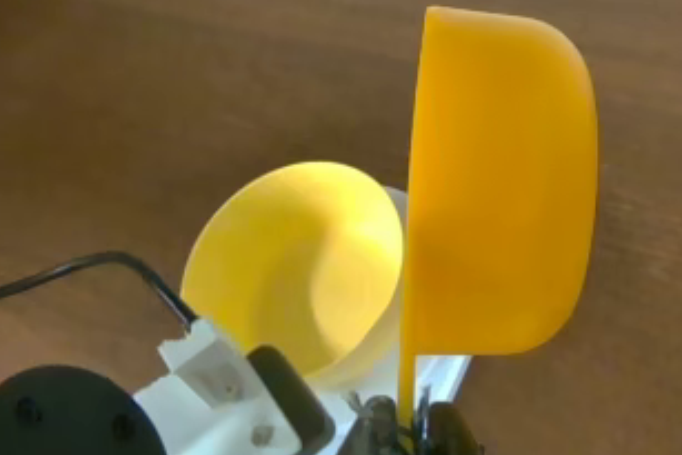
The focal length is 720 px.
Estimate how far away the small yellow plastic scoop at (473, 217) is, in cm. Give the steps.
Physical span: about 2.7 cm
Opposite edges: (409, 214), (591, 223)
Span in pixels = sqrt((591 - 409)^2 + (223 - 214)^2) = 182 px
Distance from the camera = focal length * physical span / span in pixels = 720 * 2.7 / 182 = 10.7 cm
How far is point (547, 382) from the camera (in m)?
0.37
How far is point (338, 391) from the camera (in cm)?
34.7
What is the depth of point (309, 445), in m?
0.27
